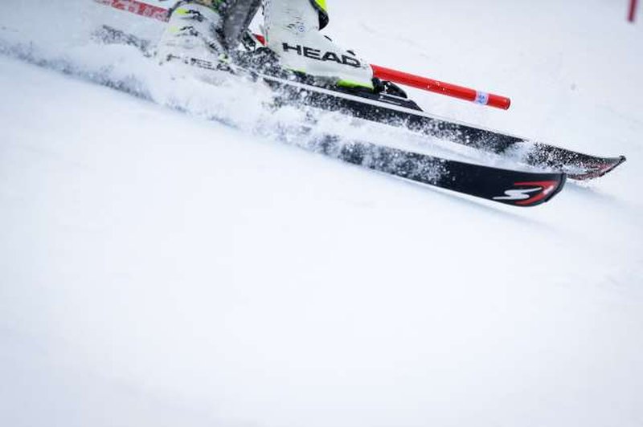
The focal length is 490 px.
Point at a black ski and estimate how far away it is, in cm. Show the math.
Position in the image: (410, 118)
Edge pixels: (100, 34), (611, 170)
Apparent span = sqrt((611 - 100)^2 + (170 - 34)^2) = 529 px
Physical span: about 151.6 cm
Depth = focal length * physical span / apparent span = 490 * 151.6 / 529 = 140.4 cm
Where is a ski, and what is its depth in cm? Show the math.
Position in the image: (403, 159)
Edge pixels: (95, 34), (545, 201)
Apparent span = sqrt((545 - 95)^2 + (201 - 34)^2) = 480 px
Physical span: about 115.5 cm
Depth = focal length * physical span / apparent span = 490 * 115.5 / 480 = 117.9 cm
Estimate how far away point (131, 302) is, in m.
0.633
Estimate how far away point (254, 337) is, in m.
0.643
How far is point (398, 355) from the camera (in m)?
0.673
